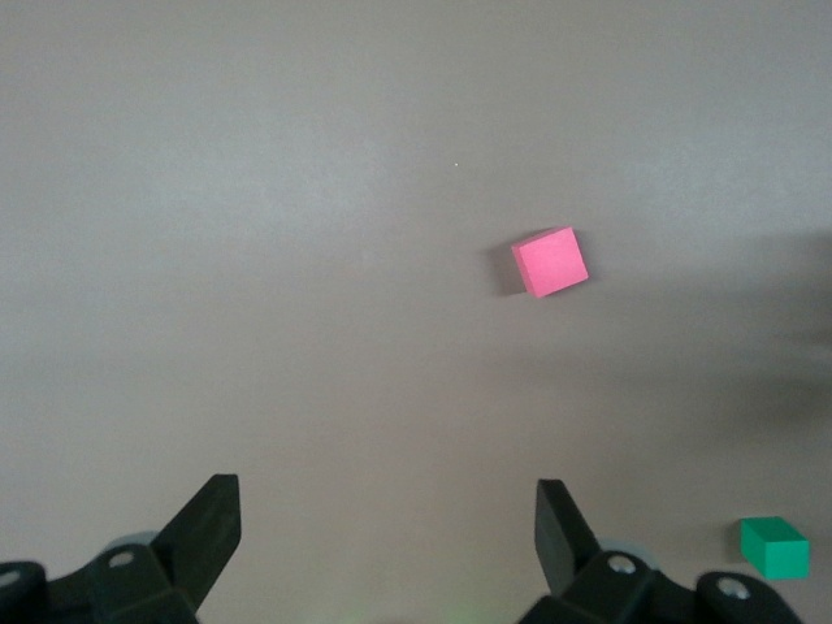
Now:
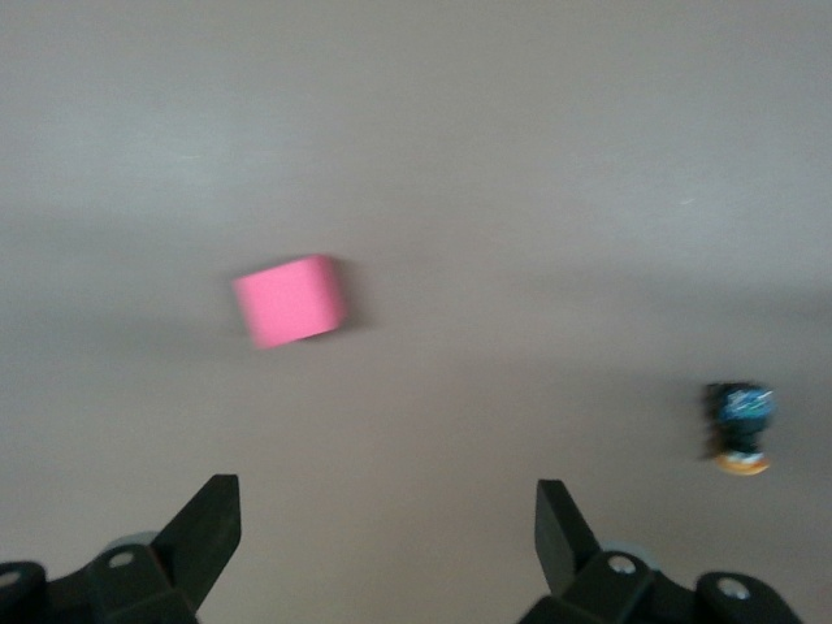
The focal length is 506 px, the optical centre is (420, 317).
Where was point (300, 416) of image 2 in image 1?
[541, 356]
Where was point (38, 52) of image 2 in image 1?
[345, 102]
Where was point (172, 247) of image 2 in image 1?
[441, 234]
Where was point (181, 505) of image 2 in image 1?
[448, 437]
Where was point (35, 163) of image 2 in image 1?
[340, 182]
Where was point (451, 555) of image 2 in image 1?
[663, 460]
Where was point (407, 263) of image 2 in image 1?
[621, 229]
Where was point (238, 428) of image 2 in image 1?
[493, 370]
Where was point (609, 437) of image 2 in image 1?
[786, 351]
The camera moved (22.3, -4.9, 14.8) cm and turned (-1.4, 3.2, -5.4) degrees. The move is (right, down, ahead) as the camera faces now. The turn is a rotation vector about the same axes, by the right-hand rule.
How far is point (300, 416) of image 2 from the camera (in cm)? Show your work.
Match in image 1: (541, 356)
Lens distortion: small
Corrected for the turn = (541, 356) rotated by (1.4, -3.2, 5.4) degrees = (508, 353)
Parallax in x = 508 - 300 = 208 px
Pixels from centre = 508 - 420 = 88 px
Depth = (focal length · move right - pixels from centre · move ahead) / parallax = (506 · 22.3 - 88 · 14.8) / 208 = (11283.8 - 1302.4) / 208 = 9981.4 / 208 = 48.0 cm
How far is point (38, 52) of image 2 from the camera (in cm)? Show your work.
Match in image 1: (345, 102)
Lens distortion: small
Corrected for the turn = (345, 102) rotated by (1.4, -3.2, 5.4) degrees = (337, 78)
Parallax in x = 337 - 38 = 299 px
Pixels from centre = 337 - 420 = -83 px
Depth = (focal length · move right - pixels from centre · move ahead) / parallax = (506 · 22.3 - (-83) · 14.8) / 299 = (11283.8 - (-1228.4)) / 299 = 12512.2 / 299 = 41.8 cm
